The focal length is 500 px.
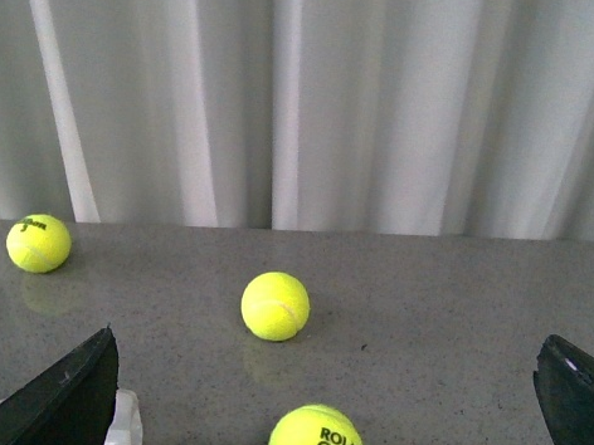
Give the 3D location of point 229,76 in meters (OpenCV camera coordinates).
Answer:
(-0.082, -0.178, 0.609)

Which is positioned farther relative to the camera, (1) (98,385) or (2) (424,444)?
(2) (424,444)

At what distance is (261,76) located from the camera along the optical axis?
25.08 inches

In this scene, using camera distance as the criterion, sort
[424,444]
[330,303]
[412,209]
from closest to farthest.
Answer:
[424,444] → [330,303] → [412,209]

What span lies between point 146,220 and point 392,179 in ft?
1.182

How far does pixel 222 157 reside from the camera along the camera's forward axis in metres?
0.657

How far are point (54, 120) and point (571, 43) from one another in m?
0.646

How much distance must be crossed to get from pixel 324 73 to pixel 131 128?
26.5 cm

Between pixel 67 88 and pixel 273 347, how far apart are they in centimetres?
39.5

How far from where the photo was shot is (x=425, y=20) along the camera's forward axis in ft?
1.884

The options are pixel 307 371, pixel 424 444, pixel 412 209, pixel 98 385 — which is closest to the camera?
pixel 98 385

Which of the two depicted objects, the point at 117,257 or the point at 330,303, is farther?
the point at 117,257

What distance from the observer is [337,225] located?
2.406 feet

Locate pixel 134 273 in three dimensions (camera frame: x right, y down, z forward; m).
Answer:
(-0.198, 0.062, 0.601)

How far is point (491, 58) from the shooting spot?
615mm

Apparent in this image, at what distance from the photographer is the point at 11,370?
0.454m

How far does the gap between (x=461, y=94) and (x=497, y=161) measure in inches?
5.52

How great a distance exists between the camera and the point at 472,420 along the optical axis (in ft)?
1.402

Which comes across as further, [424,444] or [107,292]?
[107,292]

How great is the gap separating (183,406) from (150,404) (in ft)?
0.095

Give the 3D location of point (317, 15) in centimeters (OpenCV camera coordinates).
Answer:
(2.3, -22.9, 55.9)

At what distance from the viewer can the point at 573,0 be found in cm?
56.8

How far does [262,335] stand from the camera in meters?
0.485
